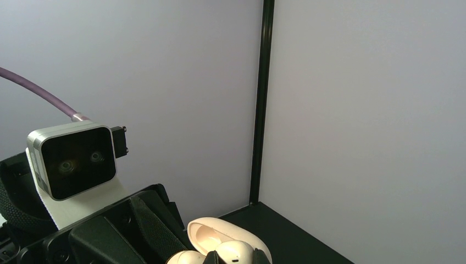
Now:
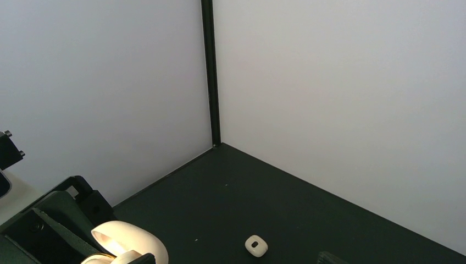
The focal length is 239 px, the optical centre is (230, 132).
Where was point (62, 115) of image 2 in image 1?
hidden
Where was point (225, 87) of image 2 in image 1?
[270, 145]
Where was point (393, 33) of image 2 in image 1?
[462, 108]
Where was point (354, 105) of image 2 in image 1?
[415, 180]
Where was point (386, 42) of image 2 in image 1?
[453, 116]
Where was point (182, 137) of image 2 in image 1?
[221, 189]
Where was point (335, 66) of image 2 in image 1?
[392, 135]
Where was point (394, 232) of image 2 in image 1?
out of view
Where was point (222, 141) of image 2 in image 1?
[259, 200]
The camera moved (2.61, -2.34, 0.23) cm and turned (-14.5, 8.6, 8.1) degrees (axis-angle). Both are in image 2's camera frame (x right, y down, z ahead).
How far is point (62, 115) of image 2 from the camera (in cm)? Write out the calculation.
Match in image 1: hidden, so can't triangulate
Estimated depth ≈ 60.6 cm
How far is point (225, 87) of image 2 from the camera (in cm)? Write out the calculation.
Match in image 1: (270, 145)
Lens distortion: small
Without the rotation = (270, 145) rotated by (14.5, -8.6, -8.1) degrees = (231, 81)
Disparity in x = 231 − 225 = 6 px, too small to triangulate
Estimated depth ≈ 92.2 cm
